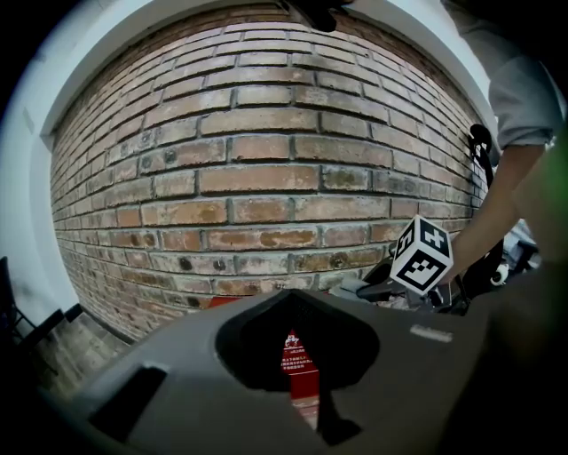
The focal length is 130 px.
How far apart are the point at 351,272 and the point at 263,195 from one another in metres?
0.274

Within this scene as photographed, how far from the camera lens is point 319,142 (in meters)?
0.236

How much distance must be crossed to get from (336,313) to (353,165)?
10.96 inches

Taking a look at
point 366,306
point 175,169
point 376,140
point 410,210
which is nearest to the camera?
point 366,306

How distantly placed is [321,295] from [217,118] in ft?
1.090

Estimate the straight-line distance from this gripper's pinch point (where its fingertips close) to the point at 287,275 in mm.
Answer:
190

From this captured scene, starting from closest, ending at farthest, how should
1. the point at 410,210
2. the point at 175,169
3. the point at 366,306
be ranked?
the point at 366,306 → the point at 175,169 → the point at 410,210

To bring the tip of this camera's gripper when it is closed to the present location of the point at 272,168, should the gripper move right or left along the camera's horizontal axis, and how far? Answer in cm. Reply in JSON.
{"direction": "left", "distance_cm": 3.5}

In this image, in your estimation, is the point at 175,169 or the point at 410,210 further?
the point at 410,210

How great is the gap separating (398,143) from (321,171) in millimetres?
235

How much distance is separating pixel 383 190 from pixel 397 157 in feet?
0.320

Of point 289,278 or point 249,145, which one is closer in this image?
point 249,145

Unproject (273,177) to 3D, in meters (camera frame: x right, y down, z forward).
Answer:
(-0.025, -0.092, 0.243)

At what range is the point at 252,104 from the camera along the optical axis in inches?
8.16

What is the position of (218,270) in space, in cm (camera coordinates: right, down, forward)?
(-15.3, 10.0, 27.3)

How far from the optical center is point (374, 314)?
0.194 feet

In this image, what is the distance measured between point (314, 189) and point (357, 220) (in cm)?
12.0

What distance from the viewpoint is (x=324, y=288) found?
0.307 metres

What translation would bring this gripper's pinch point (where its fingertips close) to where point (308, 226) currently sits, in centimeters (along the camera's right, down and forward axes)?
(3.5, -5.3, 15.9)

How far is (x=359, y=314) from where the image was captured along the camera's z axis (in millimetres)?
61

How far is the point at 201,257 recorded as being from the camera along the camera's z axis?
26.3cm

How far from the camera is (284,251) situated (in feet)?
0.908

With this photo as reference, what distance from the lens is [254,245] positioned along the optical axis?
26.8 cm

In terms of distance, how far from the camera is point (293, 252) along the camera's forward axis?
0.915ft

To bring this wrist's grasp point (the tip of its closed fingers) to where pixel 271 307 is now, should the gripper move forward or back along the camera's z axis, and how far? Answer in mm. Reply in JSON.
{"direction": "back", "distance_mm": 34}

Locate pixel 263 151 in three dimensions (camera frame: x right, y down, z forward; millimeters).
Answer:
(-45, -140, 231)

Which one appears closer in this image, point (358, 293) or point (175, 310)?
point (358, 293)
